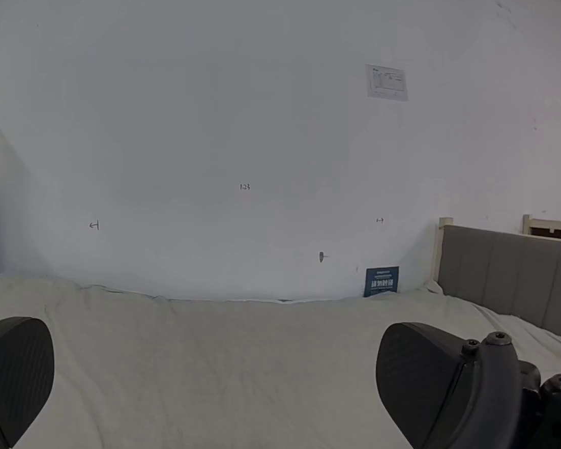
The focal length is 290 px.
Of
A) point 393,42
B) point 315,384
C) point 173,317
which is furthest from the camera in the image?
point 393,42

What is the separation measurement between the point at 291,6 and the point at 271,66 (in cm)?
35.2

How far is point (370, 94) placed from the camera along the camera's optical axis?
1202 millimetres

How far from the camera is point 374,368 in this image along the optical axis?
0.675 meters

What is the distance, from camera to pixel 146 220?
1.090 metres

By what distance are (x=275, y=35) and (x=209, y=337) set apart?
47.92 inches

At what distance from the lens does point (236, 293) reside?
118.5cm

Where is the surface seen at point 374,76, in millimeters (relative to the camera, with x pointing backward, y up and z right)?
(-1197, 657, 464)

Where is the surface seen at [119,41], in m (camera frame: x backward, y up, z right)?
(-0.970, 0.811, -0.695)

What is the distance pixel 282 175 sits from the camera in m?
1.172

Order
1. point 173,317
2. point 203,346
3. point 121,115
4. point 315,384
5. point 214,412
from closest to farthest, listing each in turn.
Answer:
point 214,412, point 315,384, point 203,346, point 173,317, point 121,115

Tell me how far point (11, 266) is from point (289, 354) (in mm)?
1340

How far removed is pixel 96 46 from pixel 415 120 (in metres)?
1.551

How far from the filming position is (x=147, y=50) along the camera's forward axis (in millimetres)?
1001

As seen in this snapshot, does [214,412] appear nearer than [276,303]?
Yes

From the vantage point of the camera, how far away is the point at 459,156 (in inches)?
52.05

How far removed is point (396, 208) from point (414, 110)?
47.6 cm

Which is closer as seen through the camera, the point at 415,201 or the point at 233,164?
the point at 233,164

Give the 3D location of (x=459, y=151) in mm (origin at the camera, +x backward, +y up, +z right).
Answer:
(-1319, 331, 946)

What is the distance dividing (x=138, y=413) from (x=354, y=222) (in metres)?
1.057

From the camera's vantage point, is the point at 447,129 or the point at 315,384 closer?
the point at 315,384

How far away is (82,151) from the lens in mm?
1006

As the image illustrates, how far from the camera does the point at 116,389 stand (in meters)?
0.479
